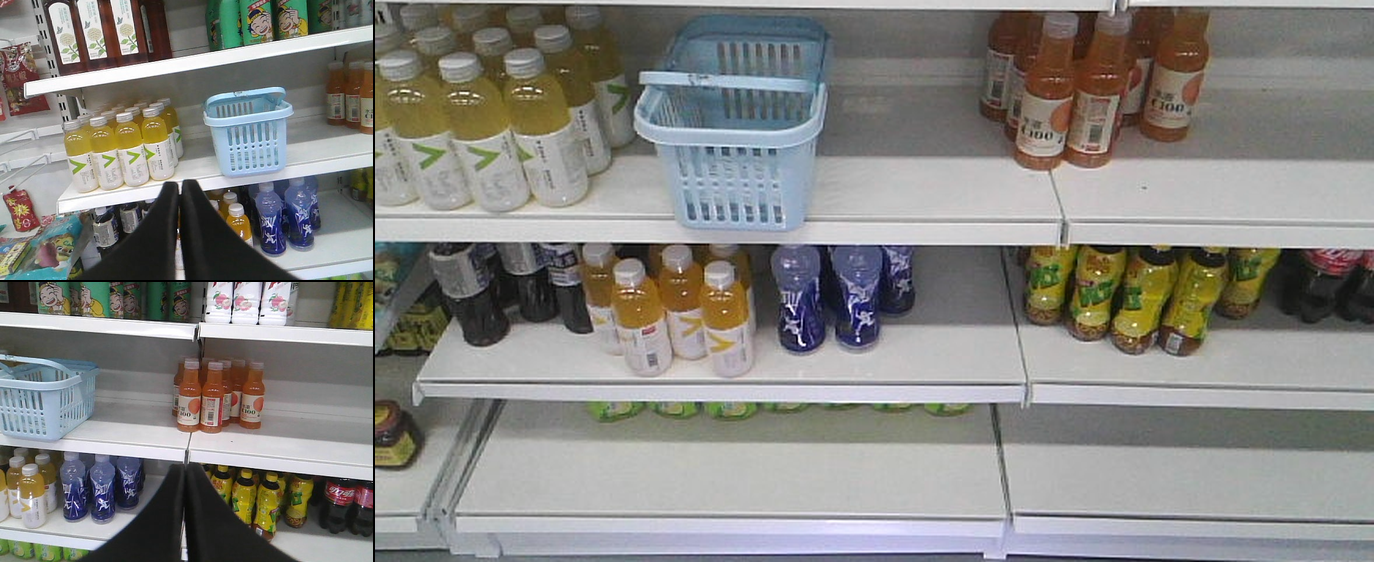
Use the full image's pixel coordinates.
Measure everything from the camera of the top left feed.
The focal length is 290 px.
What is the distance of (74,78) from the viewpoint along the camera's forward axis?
63.4cm

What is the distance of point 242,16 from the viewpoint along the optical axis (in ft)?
2.15

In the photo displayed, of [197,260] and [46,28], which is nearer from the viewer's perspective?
[197,260]

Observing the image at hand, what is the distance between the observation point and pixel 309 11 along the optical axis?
881mm

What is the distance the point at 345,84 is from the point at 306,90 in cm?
13.9

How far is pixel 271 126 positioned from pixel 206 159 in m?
0.25

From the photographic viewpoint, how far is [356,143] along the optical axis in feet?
2.49

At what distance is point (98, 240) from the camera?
2.746 ft

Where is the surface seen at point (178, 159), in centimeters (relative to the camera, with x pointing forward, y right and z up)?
(82.3, -0.4, -8.8)

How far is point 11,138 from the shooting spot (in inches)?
39.55

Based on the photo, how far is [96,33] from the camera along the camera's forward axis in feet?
2.17

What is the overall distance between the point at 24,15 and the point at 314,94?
1.02 meters

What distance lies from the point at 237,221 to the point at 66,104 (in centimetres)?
69.8

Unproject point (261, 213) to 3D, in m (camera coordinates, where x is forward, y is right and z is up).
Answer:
(0.812, 0.232, -0.240)

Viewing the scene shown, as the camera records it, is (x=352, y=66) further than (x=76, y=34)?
Yes

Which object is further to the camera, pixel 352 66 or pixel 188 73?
pixel 188 73

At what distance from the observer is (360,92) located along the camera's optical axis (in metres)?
0.80

